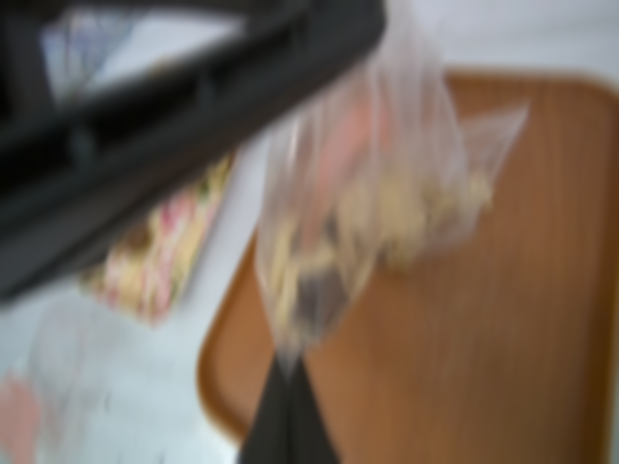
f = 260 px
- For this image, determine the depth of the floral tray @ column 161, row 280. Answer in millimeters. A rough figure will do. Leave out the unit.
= 238
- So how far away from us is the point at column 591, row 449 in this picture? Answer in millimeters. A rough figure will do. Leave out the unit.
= 144
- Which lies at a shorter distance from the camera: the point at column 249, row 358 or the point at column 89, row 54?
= point at column 249, row 358
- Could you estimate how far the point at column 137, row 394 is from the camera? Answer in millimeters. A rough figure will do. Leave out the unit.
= 208
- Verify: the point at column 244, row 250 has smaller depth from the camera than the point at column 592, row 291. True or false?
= false
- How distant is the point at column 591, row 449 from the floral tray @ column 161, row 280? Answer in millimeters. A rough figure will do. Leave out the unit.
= 299
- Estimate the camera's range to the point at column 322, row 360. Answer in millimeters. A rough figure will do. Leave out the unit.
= 184
